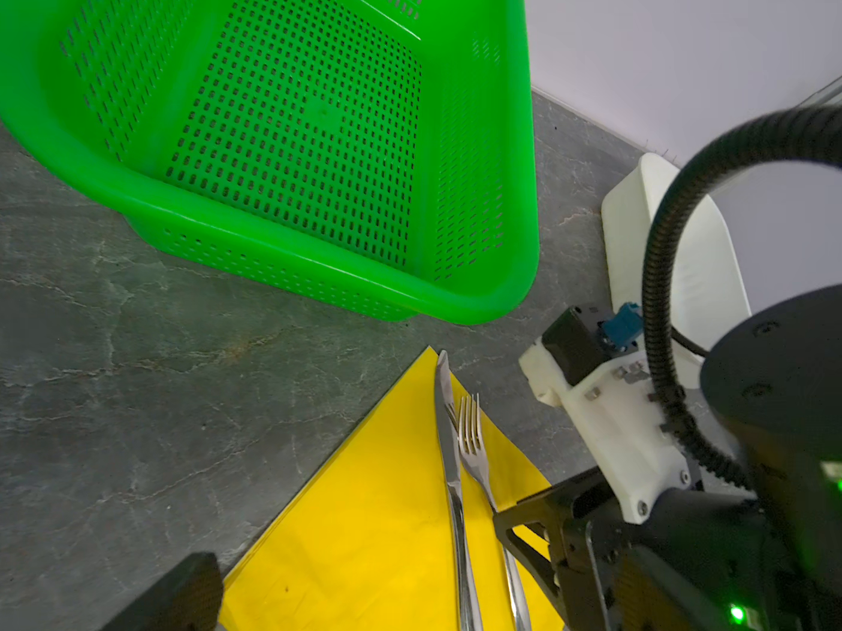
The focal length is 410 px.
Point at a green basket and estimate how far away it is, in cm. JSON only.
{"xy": [263, 254], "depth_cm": 17.4}
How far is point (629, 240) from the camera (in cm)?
43.1
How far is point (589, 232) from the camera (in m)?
0.470
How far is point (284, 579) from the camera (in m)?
0.217
